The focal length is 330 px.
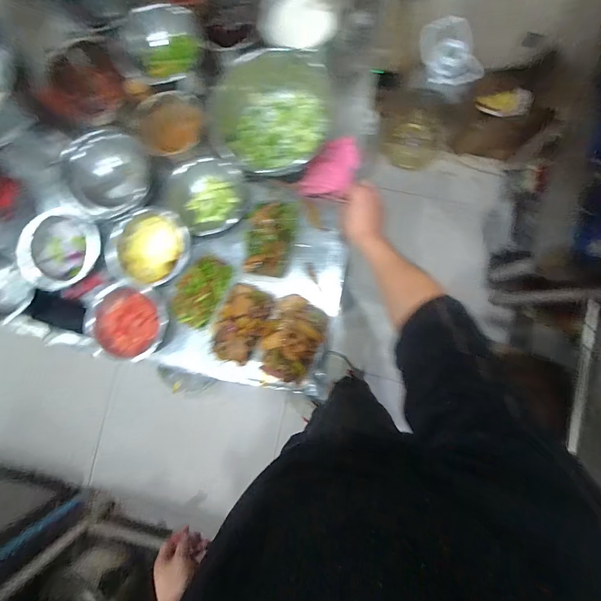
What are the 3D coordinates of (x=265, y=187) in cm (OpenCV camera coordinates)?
(-6.8, -22.2, 63.9)

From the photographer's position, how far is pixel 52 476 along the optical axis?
1.459 meters

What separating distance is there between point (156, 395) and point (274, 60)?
147.1cm

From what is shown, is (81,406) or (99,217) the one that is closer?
(99,217)

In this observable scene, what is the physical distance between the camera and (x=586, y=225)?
2.534 feet

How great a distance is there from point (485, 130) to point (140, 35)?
48.84 inches

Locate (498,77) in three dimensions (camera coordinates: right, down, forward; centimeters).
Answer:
(74.3, -83.6, 122.1)

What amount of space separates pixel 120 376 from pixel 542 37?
81.17 inches

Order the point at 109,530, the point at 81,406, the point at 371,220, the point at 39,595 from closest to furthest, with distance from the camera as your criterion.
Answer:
the point at 371,220 < the point at 39,595 < the point at 109,530 < the point at 81,406

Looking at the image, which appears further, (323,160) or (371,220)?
(323,160)

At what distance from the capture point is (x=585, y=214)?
78.3 cm

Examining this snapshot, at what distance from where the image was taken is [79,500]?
1391mm

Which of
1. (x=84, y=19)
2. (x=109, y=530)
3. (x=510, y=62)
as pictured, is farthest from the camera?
(x=109, y=530)

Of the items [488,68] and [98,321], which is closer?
[98,321]

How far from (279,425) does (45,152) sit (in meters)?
1.189

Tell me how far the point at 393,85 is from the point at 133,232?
108.3 cm

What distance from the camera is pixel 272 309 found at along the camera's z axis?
24.22 inches

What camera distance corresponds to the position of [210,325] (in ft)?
2.092

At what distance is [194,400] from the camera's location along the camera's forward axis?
1560mm

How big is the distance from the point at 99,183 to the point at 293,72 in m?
0.448

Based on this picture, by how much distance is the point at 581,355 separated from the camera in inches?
32.21

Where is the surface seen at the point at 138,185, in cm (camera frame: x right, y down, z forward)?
(-32.6, -23.0, 65.6)

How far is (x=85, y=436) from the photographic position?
149.7 cm
